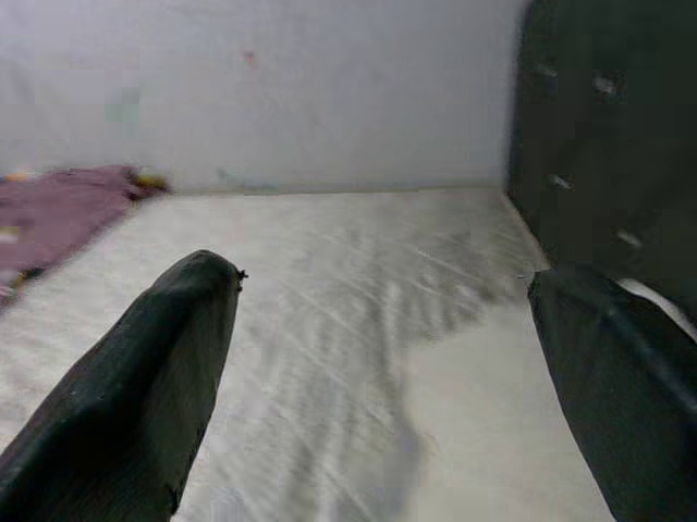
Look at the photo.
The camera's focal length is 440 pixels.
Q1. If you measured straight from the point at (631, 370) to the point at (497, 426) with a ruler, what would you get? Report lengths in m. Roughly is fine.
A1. I get 0.33 m.

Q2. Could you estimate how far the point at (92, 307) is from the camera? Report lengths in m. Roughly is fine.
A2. Depth: 0.85 m.

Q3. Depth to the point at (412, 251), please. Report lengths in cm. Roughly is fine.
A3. I'd say 95 cm.

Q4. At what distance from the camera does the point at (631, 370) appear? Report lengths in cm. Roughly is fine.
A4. 7 cm, roughly.

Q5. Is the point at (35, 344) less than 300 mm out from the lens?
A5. Nope

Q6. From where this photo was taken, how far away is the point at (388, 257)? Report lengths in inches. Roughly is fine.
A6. 37 in or so.

